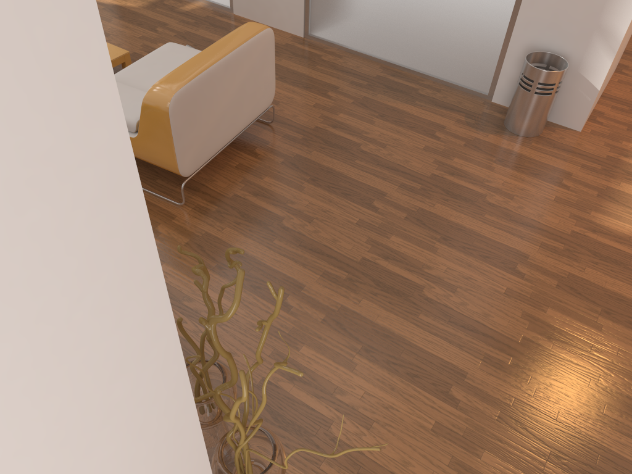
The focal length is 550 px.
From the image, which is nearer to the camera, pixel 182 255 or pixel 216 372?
pixel 216 372

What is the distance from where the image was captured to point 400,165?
3.19 m

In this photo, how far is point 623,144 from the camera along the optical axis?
3.43 metres

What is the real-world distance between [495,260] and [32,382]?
242cm

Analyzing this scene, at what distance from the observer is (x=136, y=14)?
4.47 m

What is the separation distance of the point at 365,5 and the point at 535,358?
270 centimetres

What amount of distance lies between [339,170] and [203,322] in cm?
216

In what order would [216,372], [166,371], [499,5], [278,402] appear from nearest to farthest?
1. [166,371]
2. [216,372]
3. [278,402]
4. [499,5]

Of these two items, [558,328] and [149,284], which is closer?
[149,284]

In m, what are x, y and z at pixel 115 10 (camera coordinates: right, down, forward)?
(-1.65, -1.87, 4.51)

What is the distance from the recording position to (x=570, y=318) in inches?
96.5

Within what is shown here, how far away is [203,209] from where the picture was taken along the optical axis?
113 inches

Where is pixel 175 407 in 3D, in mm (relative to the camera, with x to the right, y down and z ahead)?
(-222, 269, 867)

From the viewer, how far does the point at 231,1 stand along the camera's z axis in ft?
14.7

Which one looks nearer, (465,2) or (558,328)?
(558,328)

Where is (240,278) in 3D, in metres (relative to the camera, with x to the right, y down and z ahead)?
(-0.15, 0.08, 1.11)

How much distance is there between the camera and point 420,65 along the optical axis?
3.88 metres

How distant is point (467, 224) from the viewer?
2.86 metres

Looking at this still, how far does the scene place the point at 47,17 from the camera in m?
0.41

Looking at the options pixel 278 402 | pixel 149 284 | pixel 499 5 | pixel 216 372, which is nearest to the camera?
pixel 149 284

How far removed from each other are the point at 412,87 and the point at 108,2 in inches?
107

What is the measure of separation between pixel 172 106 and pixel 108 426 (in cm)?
195

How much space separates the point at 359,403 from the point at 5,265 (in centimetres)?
181
